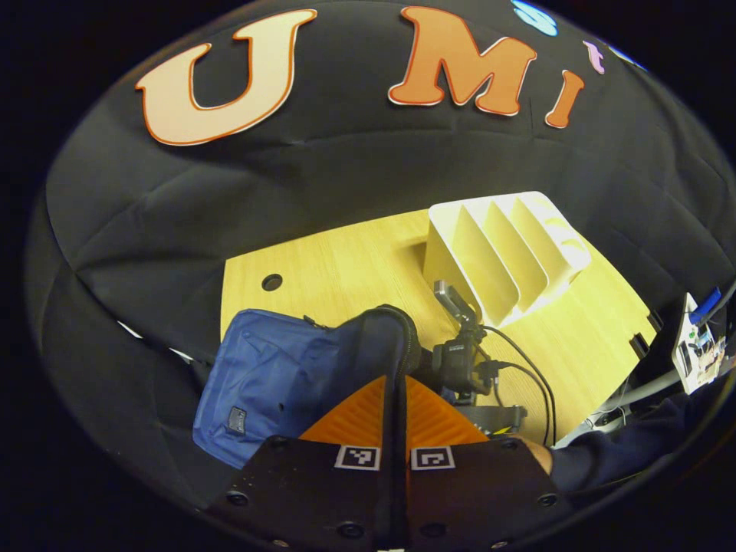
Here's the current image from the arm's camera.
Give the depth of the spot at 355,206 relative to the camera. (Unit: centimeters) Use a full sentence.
In this image, the depth of the spot at 355,206 is roughly 62.6 centimeters.

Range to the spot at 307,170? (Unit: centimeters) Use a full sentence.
The spot at 307,170 is at a depth of 46.9 centimeters.

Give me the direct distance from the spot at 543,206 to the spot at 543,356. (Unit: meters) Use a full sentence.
A straight line from the spot at 543,206 to the spot at 543,356 would be 0.418 meters long.

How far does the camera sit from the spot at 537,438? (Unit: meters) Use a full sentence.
The spot at 537,438 is at a depth of 0.282 meters.

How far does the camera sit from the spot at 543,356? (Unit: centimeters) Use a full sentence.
Measured from the camera, the spot at 543,356 is 40.0 centimeters away.

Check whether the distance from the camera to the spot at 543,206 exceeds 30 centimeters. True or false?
true

